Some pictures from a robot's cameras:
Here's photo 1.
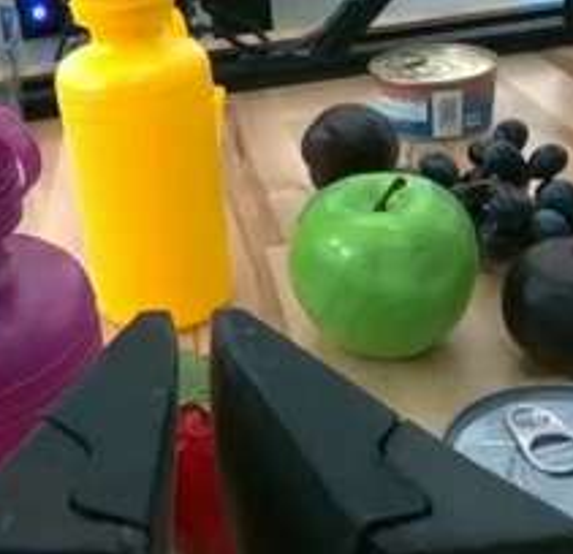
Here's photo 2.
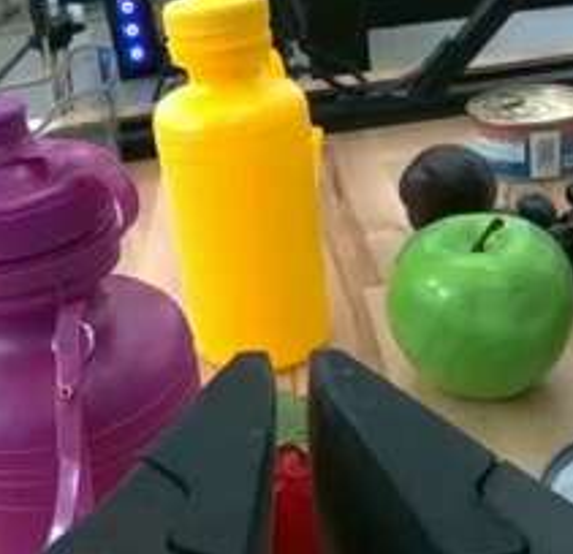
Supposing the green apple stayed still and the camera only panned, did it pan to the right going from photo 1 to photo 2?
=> No
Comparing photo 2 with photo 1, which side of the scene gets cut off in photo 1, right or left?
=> Left
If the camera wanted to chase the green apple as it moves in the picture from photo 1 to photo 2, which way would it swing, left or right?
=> Right
